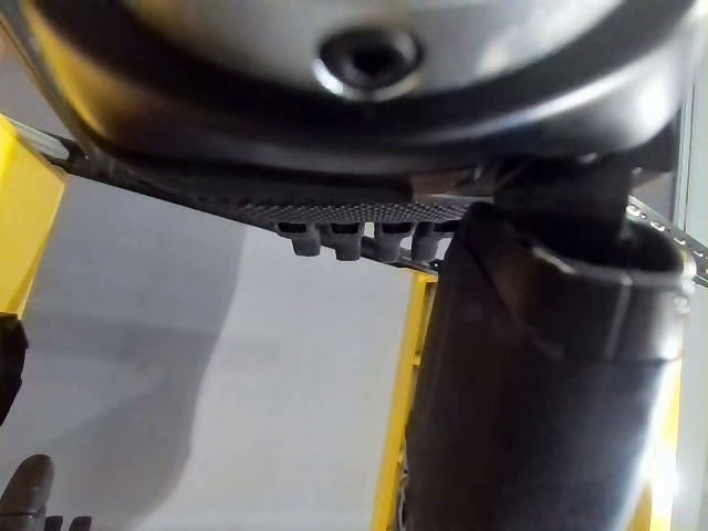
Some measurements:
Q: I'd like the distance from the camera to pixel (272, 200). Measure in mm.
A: 64
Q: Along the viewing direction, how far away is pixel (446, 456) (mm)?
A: 63
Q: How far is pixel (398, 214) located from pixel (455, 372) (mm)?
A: 37
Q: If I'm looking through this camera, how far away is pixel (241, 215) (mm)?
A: 78
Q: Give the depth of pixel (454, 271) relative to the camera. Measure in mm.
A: 61
